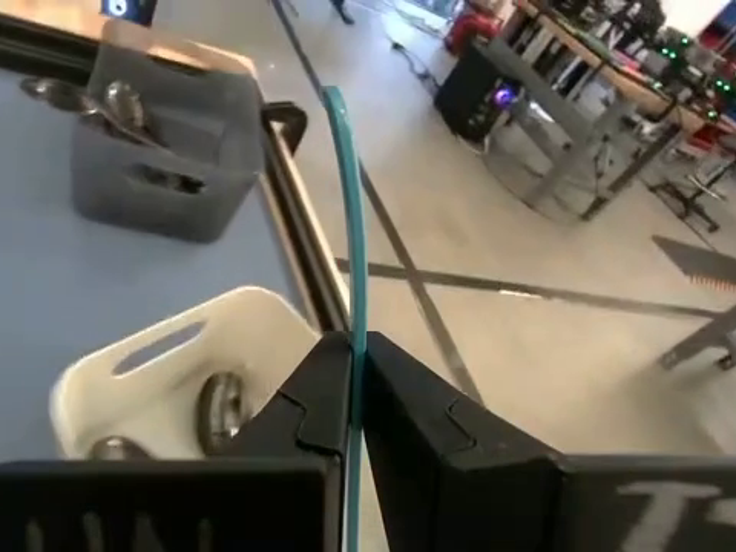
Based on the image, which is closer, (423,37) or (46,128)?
(46,128)

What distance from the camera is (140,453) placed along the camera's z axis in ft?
0.82

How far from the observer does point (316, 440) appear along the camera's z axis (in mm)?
62

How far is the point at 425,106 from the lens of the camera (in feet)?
11.77

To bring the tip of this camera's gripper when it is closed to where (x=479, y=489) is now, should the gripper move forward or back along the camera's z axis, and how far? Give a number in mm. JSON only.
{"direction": "back", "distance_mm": 57}

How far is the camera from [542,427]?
5.863ft

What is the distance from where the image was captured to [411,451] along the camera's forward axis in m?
0.07

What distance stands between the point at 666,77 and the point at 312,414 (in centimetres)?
347.7

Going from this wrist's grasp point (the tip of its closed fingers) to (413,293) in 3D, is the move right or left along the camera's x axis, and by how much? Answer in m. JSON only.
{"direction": "right", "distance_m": 0.170}

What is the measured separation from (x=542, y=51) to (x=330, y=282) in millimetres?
3530

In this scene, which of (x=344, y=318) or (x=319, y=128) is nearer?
(x=344, y=318)

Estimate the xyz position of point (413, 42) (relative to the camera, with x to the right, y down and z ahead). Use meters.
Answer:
(0.394, -2.084, 4.504)

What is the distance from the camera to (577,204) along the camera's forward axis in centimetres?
346.7

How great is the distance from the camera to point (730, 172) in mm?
4942

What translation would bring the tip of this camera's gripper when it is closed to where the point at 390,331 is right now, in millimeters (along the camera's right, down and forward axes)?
(73, 174, 1632)

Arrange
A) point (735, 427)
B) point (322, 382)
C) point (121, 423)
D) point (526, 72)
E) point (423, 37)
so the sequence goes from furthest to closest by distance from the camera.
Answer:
point (423, 37) > point (526, 72) > point (735, 427) > point (121, 423) > point (322, 382)

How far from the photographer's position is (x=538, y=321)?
7.455 ft

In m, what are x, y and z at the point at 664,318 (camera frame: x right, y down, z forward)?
(1.615, 0.232, 2.887)

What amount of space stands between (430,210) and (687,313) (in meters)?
1.77

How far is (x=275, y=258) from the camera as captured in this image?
0.44 m

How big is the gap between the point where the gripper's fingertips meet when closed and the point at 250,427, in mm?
48

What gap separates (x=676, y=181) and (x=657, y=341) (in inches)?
102.75

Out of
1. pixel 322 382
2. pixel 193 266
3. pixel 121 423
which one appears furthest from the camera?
pixel 193 266

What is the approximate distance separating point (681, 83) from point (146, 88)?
3.22 metres

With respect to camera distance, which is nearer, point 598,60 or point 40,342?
point 40,342

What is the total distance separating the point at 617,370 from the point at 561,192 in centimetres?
144.2

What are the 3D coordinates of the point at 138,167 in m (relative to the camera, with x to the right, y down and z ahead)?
(-0.160, -0.075, 0.334)
